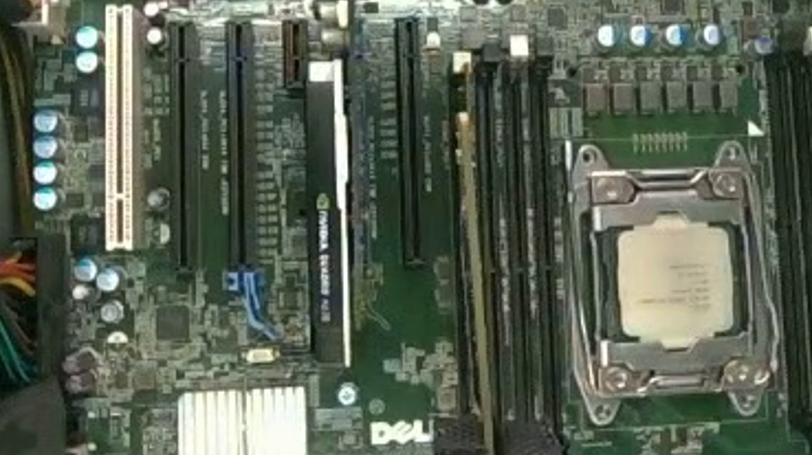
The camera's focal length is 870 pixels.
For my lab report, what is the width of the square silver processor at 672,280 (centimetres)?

4.5 centimetres.

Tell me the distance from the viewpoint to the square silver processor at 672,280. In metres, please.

0.322 metres.

